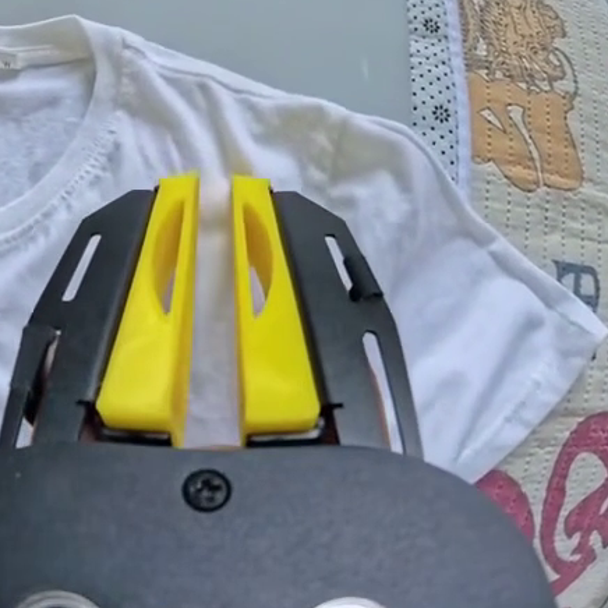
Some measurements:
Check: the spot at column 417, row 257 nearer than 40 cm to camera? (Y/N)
Y
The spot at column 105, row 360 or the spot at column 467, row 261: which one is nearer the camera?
The spot at column 105, row 360
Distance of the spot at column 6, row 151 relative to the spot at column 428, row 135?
Around 27 cm
